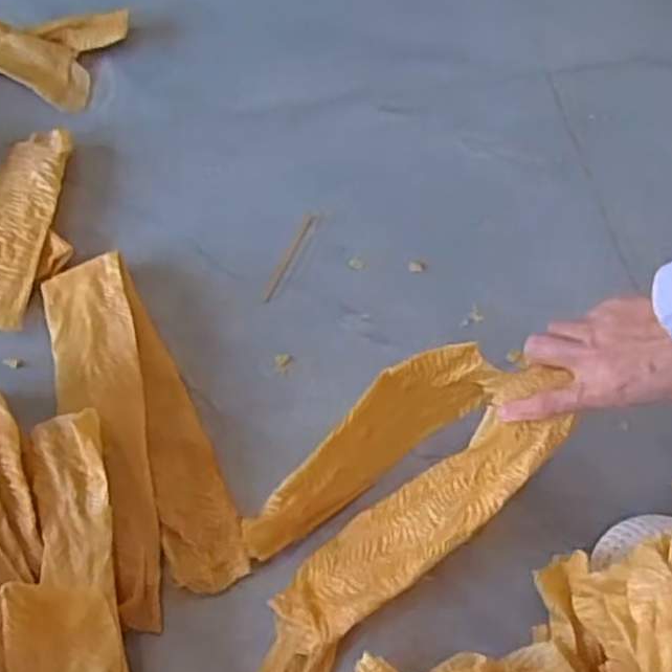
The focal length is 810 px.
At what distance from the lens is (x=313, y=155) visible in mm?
833

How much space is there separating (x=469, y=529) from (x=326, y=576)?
0.360ft

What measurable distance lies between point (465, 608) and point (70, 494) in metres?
0.312

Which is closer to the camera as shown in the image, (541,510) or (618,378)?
(618,378)

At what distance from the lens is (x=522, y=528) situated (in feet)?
2.139

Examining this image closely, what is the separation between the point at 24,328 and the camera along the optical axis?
70.6cm

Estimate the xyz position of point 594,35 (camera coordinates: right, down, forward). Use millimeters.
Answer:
(265, -308, 929)

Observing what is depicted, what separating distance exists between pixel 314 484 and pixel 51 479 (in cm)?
19.6

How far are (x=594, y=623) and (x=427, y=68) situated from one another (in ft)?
1.991

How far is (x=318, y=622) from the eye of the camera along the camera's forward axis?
554 mm

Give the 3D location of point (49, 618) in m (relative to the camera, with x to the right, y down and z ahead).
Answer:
(-0.194, 0.192, 0.519)

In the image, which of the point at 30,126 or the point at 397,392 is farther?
the point at 30,126

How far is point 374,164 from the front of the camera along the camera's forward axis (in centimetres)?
83.0

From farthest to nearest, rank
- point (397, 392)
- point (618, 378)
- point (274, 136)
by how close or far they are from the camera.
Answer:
point (274, 136)
point (397, 392)
point (618, 378)

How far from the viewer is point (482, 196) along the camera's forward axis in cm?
81.2

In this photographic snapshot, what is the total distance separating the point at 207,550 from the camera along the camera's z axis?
60.2cm

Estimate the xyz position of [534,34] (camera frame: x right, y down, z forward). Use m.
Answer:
(0.204, -0.312, 0.929)

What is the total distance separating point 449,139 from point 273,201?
0.625 ft

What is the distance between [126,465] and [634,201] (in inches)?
20.82

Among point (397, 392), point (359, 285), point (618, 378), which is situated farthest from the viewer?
point (359, 285)

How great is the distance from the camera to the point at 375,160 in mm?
833

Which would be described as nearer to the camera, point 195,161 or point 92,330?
point 92,330

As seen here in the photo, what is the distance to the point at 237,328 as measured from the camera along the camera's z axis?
0.727 metres
